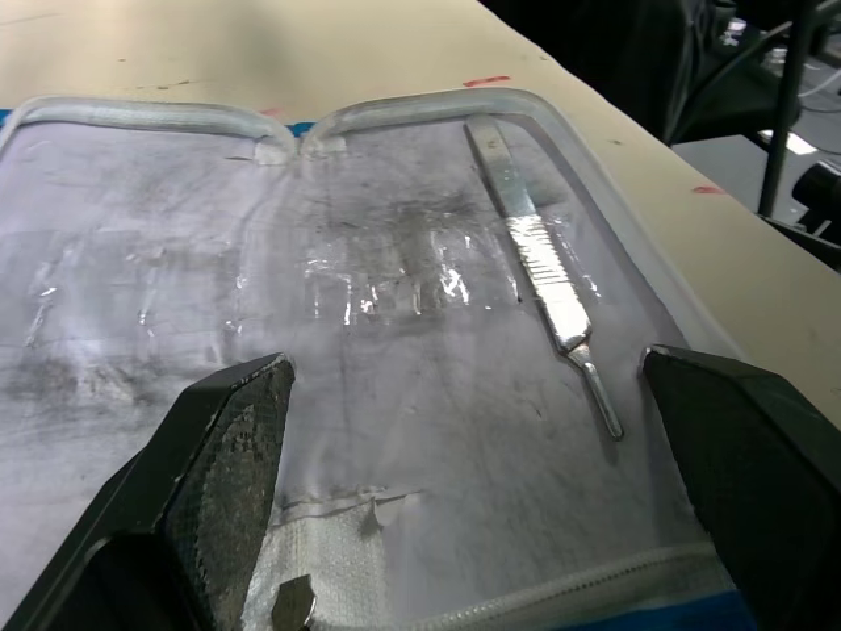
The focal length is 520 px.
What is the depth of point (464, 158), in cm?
15.2
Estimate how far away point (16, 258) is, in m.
0.116
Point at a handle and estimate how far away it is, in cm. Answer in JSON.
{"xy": [580, 355], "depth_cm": 10.3}
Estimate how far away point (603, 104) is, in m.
0.189
